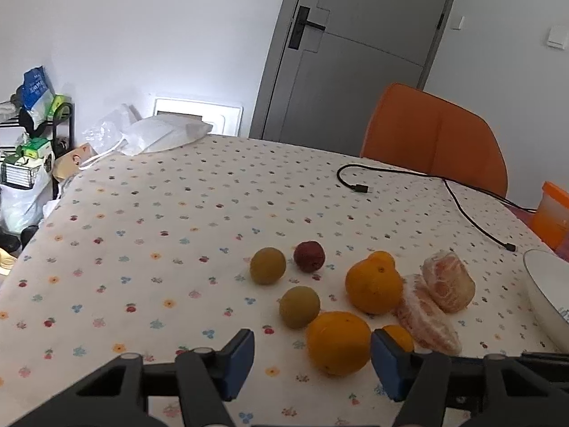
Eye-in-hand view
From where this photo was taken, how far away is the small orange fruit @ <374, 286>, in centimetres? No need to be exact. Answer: 23 cm or so.
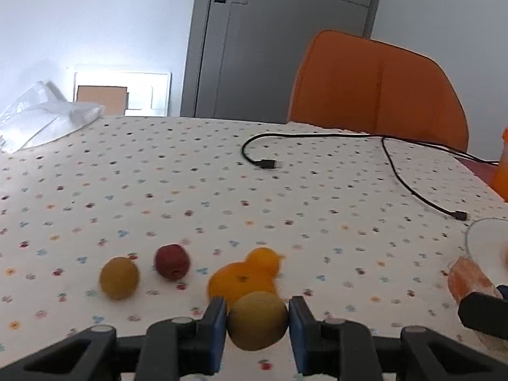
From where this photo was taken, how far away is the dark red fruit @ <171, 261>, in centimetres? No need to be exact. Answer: 24 cm or so.
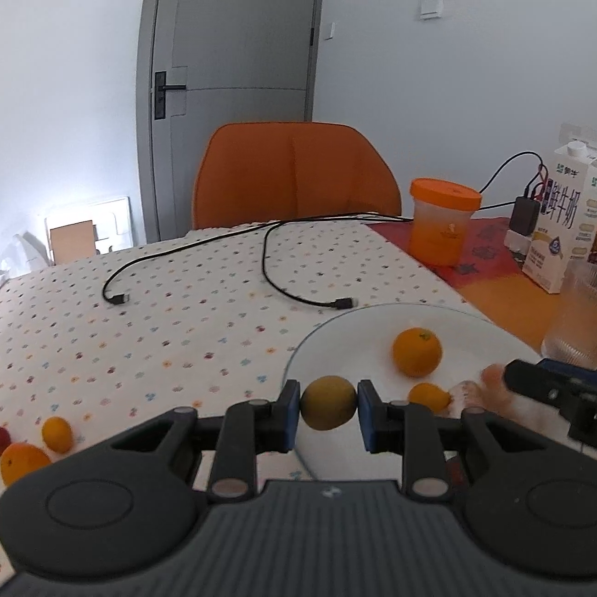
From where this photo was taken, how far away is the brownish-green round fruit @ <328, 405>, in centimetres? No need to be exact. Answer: 13 cm or so.
